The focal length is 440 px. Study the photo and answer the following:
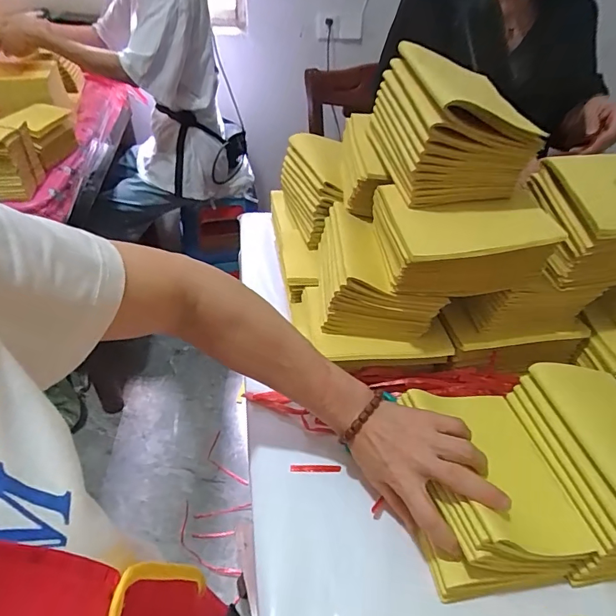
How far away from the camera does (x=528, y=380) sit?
1.465 ft

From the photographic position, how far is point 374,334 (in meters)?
0.51

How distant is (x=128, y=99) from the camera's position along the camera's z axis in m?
1.71

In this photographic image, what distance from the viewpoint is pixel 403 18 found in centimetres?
101.3

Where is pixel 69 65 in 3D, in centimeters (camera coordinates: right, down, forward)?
(-79.9, -81.4, 147.1)

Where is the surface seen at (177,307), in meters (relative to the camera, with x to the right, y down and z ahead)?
(-0.101, 0.000, 0.337)

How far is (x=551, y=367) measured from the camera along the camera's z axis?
1.442ft

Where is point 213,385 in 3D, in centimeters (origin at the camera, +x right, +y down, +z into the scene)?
(-35.6, 29.2, 165.1)

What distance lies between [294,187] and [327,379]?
0.37 metres

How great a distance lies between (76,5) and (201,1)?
884mm

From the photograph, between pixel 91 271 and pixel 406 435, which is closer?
pixel 91 271

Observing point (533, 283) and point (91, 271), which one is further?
point (533, 283)

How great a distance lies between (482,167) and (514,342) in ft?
0.69

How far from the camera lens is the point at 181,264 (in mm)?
344

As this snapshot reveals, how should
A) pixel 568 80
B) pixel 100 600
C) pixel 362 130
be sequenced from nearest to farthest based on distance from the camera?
pixel 100 600 → pixel 362 130 → pixel 568 80

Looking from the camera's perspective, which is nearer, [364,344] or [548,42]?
[364,344]

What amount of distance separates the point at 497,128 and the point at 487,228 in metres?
0.09

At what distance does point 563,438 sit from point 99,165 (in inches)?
64.34

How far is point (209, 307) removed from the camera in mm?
350

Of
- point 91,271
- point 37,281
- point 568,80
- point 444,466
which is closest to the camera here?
point 37,281

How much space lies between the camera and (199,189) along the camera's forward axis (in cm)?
150.8

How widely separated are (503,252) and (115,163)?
1585 mm

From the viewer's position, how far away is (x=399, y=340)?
1.671 ft
